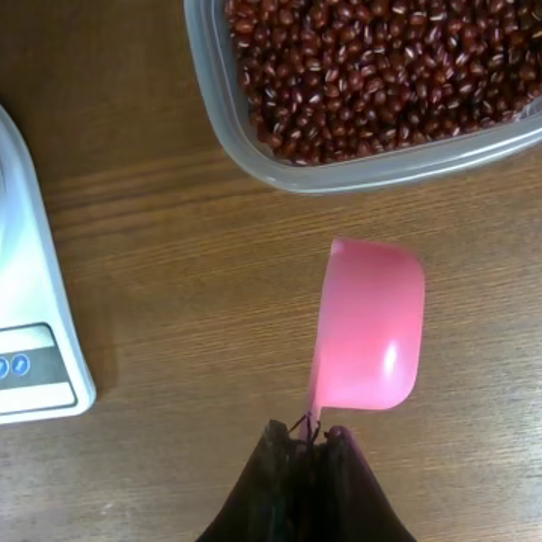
If someone denied that the blue MODE button located at (21, 362) is farther from the camera than the pink scoop located at (372, 295), would they be right or wrong?
Wrong.
Moving sideways, through which edge could the blue MODE button located at (21, 362) leave the frame only after the longer trip: right or left?
Right.
Suppose the pink scoop located at (372, 295) is dragged straight away from the blue MODE button located at (21, 362). Which way does it move in the camera's view, right or left?
Right.
If an object sitting exactly at the photo's centre swapped places with the pink scoop located at (372, 295), which way would the pink scoop located at (372, 295) move, right or left?
Left.
A gripper starting at the camera moves straight at a fixed speed. Which of the pink scoop located at (372, 295) or the blue MODE button located at (21, 362) takes less time to reach?
The pink scoop.
